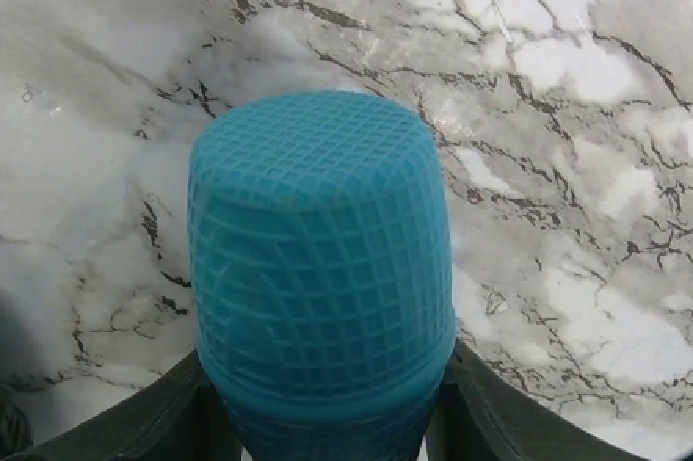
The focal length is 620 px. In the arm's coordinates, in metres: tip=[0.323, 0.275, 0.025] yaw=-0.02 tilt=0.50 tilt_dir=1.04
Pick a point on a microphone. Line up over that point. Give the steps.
Microphone: at (317, 215)
Going straight down, the gripper lands at: (336, 343)
Offset right in the picture ≈ -0.011 m
Offset up in the picture ≈ 0.050 m
Picture right, in the arm's axes = (cos(yaw), sin(yaw)) = (cos(-0.02), sin(-0.02)) = (1.000, -0.020)
Picture up, in the arm's axes = (-sin(yaw), cos(yaw)) = (0.020, 1.000)
Move = offset right * picture right + offset up * picture up = -0.011 * (1.000, -0.020) + 0.050 * (0.020, 1.000) = (-0.010, 0.050) m
New position = tip + move = (0.323, 0.275) + (-0.010, 0.050) = (0.313, 0.325) m
Distance to move = sqrt((-0.010)^2 + 0.050^2) = 0.051 m
Lined up before the move (within 0.02 m)? 0.051 >= 0.02, so no
